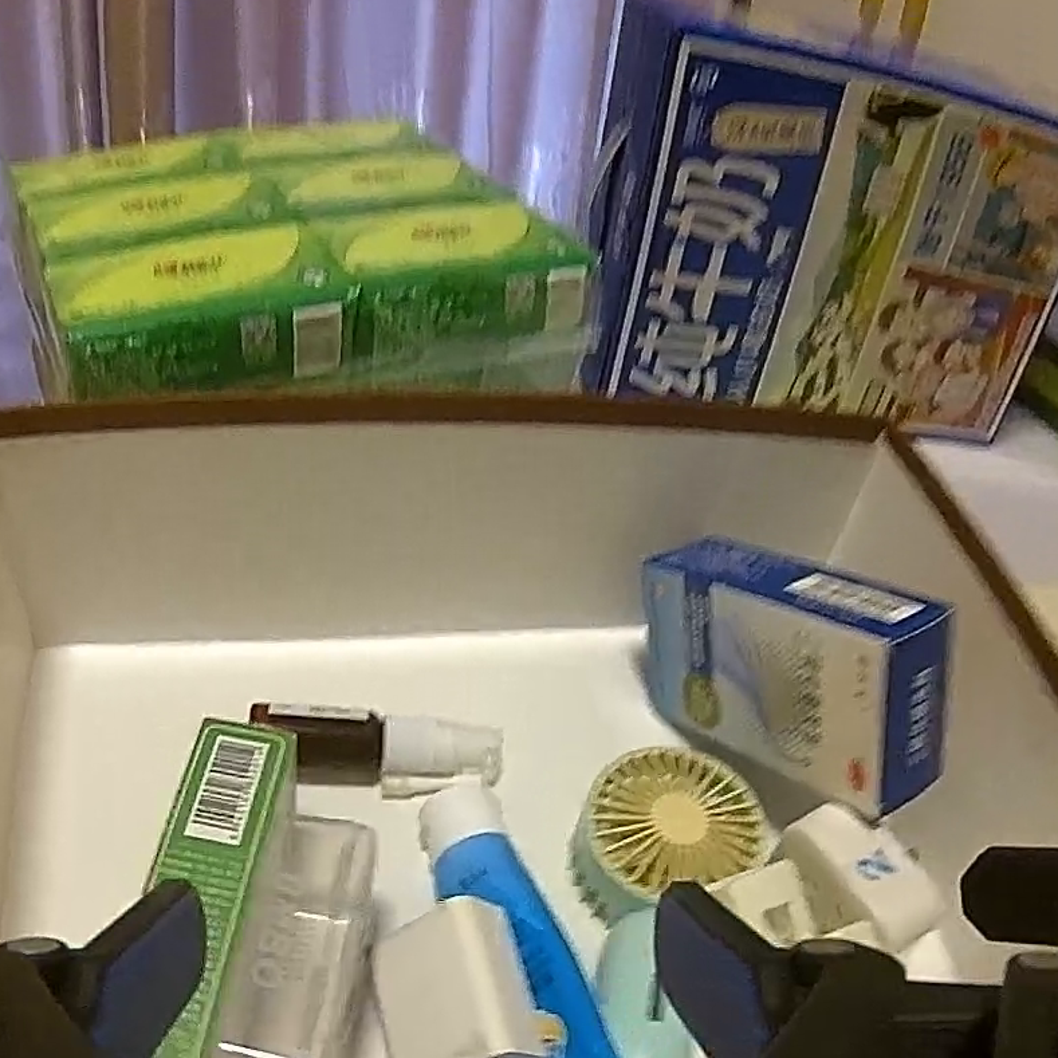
For the small fan at <665, 828> to get to the brown spray bottle at <364, 742>, it must be dragged across the image to the left.
If the robot picked up the small fan at <665, 828>, it would carry it to the box stand green shrink-wrapped packs at <297, 272> by moving it to the left in the frame.
Toward the green carton at <217, 862>, the blue tube at <512, 915> needs a camera-frame move of 85 millimeters left, 22 millimeters up and 28 millimeters back.
